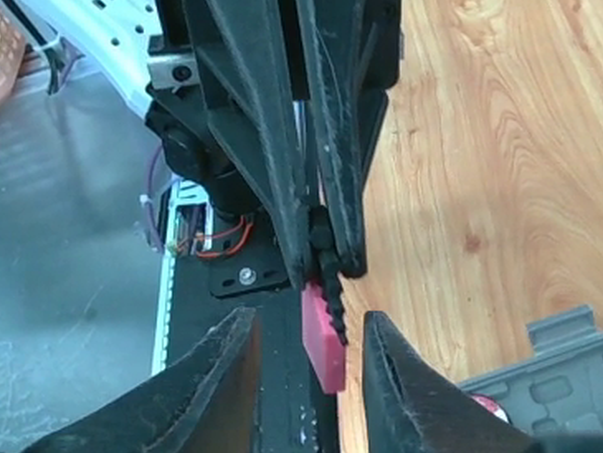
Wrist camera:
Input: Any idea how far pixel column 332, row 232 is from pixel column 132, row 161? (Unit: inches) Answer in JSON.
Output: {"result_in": 21.6}
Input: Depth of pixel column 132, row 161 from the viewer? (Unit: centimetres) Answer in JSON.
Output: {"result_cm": 65.5}
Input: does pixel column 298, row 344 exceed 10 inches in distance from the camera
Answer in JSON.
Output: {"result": true}
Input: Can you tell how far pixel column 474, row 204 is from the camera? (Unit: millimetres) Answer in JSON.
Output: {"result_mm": 493}
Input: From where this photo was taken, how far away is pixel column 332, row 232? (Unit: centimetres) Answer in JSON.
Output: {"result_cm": 14.0}
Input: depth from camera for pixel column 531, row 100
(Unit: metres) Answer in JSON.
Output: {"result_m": 0.537}
